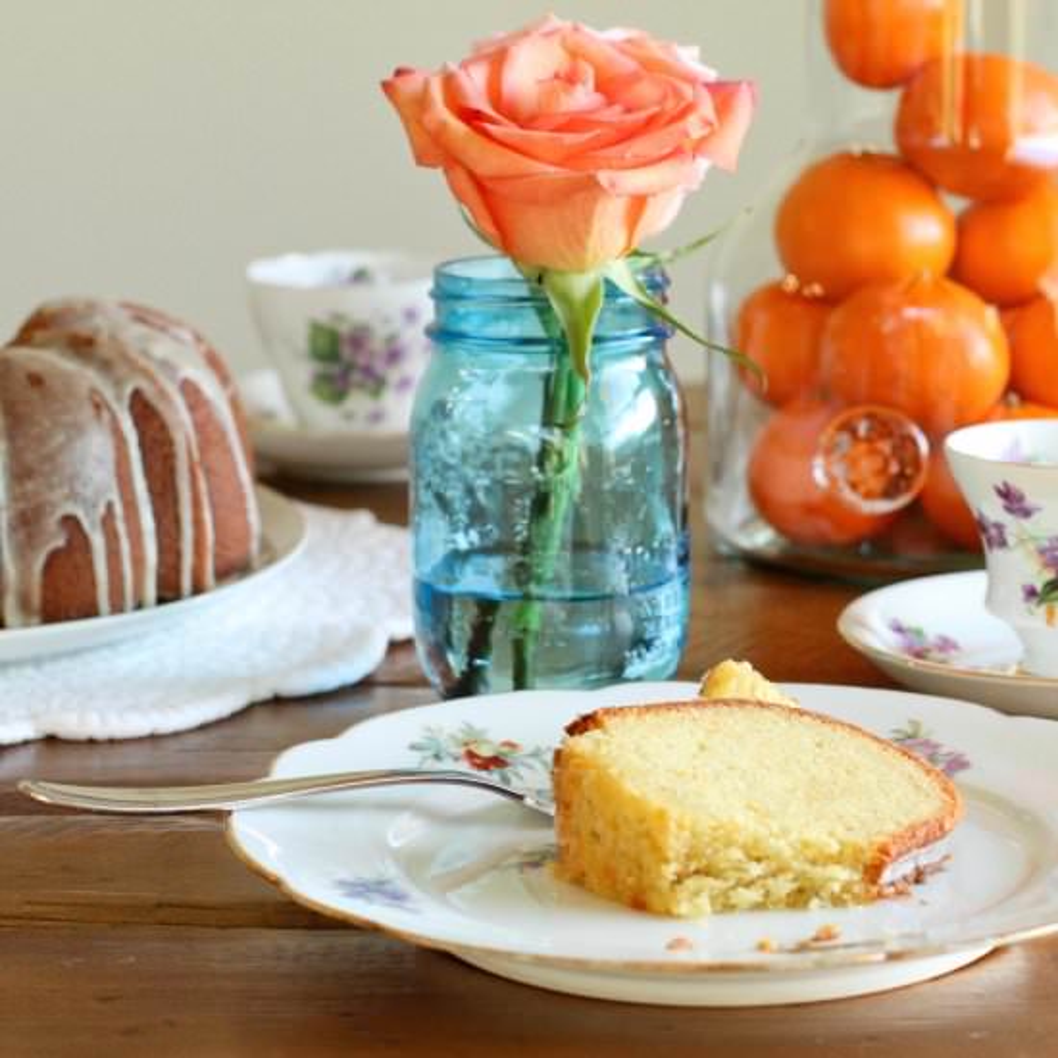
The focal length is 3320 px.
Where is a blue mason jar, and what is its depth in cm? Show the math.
Position in the image: (547, 493)
Endpoints: (504, 258), (562, 685)
Size in pixels = sqrt((562 - 504)^2 + (685 - 258)^2) = 431 px
Actual size: about 12.4 cm
Distance = focal length * actual size / size in pixels = 3320 * 12.4 / 431 = 95.5 cm
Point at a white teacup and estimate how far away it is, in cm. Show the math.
Position in the image: (345, 333)
Endpoints: (302, 254), (397, 431)
Size in pixels = sqrt((397 - 302)^2 + (431 - 254)^2) = 201 px
Actual size: about 7.9 cm
Distance = focal length * actual size / size in pixels = 3320 * 7.9 / 201 = 130.5 cm
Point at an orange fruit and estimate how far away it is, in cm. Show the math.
Position in the image: (916, 352)
Endpoints: (824, 335), (1008, 368)
Size in pixels = sqrt((1008 - 824)^2 + (368 - 335)^2) = 187 px
Actual size: about 6.1 cm
Distance = focal length * actual size / size in pixels = 3320 * 6.1 / 187 = 108.3 cm
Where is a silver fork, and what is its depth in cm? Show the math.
Position in the image: (254, 791)
Endpoints: (27, 795), (543, 799)
Size in pixels = sqrt((543 - 27)^2 + (799 - 795)^2) = 516 px
Actual size: about 12.8 cm
Distance = focal length * actual size / size in pixels = 3320 * 12.8 / 516 = 82.4 cm
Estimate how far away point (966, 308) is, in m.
1.075
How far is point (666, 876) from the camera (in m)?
0.780
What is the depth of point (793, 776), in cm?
81.1
